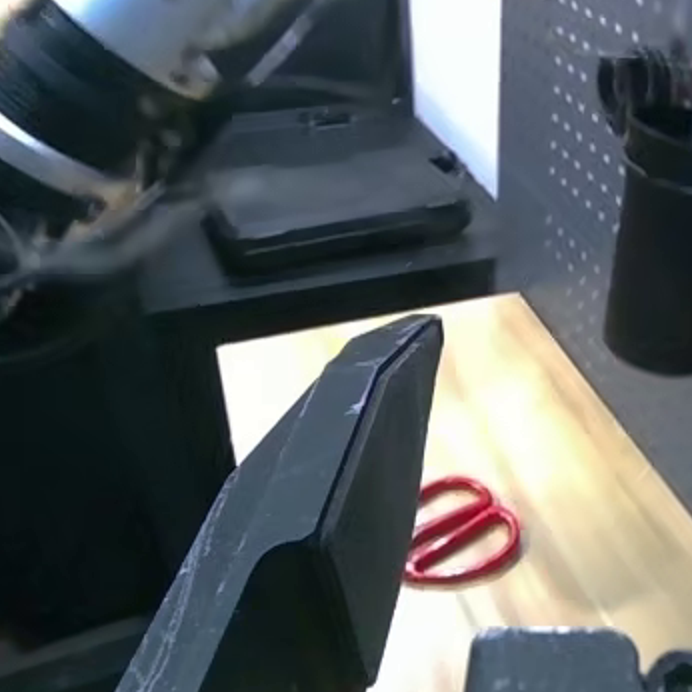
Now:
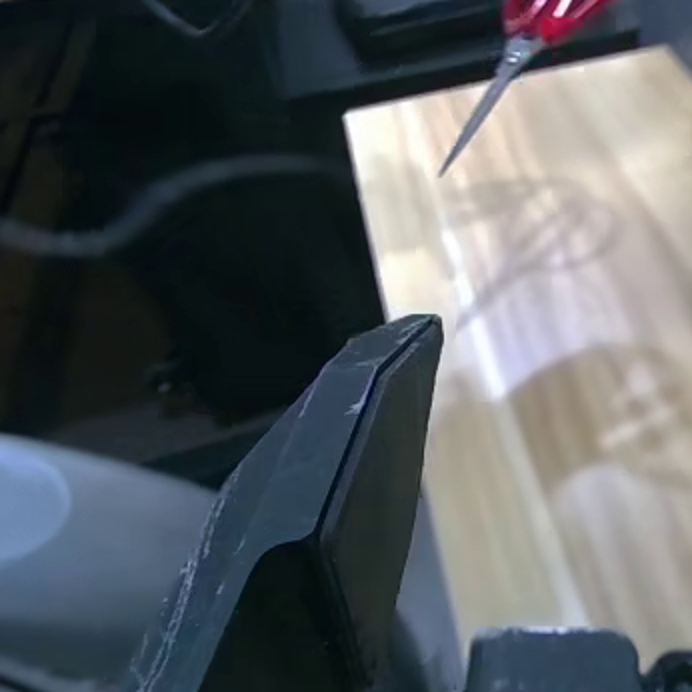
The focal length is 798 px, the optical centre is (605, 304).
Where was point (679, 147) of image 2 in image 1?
[531, 387]
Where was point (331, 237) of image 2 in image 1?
[186, 450]
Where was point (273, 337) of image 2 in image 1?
[104, 547]
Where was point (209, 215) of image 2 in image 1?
[54, 425]
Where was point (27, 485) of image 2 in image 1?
out of view
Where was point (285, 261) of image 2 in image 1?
[130, 469]
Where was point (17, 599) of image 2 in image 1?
out of view
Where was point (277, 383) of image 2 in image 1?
[101, 596]
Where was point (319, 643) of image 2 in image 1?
on the gripper
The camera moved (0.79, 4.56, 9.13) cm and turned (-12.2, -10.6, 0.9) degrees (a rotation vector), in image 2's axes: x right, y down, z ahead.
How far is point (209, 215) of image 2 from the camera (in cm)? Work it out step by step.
Same point in image 1: (54, 425)
Lens distortion: too large to triangulate
Depth by eye: about 91.2 cm
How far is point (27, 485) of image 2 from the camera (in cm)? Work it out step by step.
Same point in image 1: out of view, so can't triangulate
Depth by eye: about 34.2 cm
